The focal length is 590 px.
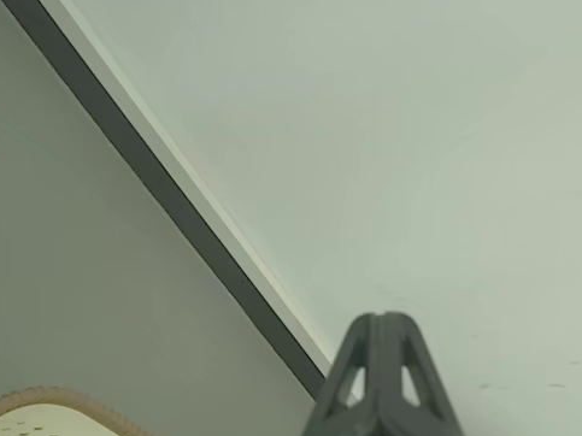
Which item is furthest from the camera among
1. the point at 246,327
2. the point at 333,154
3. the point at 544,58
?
the point at 246,327

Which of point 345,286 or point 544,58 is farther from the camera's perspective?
point 345,286

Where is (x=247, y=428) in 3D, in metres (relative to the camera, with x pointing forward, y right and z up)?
(0.737, -0.055, -0.270)

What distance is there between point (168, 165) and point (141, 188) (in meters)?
0.069

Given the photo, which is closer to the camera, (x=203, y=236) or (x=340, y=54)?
(x=340, y=54)

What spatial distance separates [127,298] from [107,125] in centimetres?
19.9

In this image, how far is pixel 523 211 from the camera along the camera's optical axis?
2.057 ft

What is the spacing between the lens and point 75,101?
75.0 centimetres

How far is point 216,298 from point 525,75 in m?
0.473

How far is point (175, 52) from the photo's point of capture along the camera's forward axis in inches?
26.09

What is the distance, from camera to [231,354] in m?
0.778

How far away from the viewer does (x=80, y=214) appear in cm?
68.8

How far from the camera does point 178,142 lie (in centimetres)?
71.3

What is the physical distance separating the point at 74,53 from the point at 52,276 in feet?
0.804

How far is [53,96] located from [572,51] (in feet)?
1.835

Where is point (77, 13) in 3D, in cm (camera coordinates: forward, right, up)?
(67.6, -21.5, 20.7)

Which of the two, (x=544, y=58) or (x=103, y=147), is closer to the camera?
(x=544, y=58)

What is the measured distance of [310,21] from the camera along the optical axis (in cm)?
60.7

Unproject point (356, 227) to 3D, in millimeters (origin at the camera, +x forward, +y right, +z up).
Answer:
(695, 79, -12)

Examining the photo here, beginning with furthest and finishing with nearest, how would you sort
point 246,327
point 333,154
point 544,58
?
point 246,327
point 333,154
point 544,58

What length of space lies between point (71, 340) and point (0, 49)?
0.325 m

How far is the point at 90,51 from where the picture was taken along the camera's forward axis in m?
0.690

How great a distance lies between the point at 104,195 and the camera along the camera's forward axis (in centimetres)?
72.9
